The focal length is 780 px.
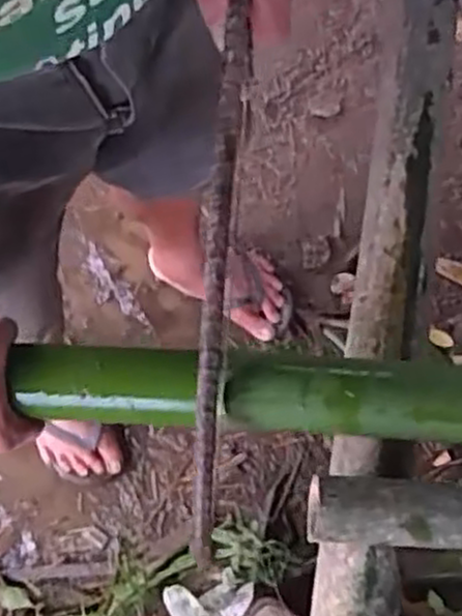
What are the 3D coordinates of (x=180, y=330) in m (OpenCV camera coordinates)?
(-0.079, 0.037, 1.229)

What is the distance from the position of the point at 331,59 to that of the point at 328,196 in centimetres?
23.7

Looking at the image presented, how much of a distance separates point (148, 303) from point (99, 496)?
12.19 inches

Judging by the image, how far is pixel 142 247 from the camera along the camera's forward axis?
1261 mm

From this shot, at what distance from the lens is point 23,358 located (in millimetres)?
525

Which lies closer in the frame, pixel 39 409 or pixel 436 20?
pixel 39 409

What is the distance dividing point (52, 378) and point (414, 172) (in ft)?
1.06

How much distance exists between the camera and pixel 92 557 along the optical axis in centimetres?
112.0

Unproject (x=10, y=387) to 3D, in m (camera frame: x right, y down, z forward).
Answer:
(-0.147, 0.054, 0.521)

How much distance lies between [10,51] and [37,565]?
0.92 meters

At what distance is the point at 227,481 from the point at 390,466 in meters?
0.64

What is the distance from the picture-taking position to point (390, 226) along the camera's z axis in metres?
0.61

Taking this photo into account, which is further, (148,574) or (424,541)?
(148,574)

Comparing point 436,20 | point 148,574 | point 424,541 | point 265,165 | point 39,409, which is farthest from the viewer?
point 265,165

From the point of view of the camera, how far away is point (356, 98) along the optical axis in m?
1.33

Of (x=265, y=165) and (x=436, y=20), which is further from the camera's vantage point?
(x=265, y=165)

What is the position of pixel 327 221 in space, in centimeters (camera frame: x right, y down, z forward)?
(15.8, -14.0, 128.6)

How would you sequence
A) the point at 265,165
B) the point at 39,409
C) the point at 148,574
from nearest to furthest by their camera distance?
the point at 39,409
the point at 148,574
the point at 265,165

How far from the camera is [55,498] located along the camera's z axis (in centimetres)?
115.3

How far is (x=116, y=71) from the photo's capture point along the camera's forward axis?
53.9cm

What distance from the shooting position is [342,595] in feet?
1.68

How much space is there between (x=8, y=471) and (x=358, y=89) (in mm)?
836

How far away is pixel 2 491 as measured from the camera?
45.37 inches
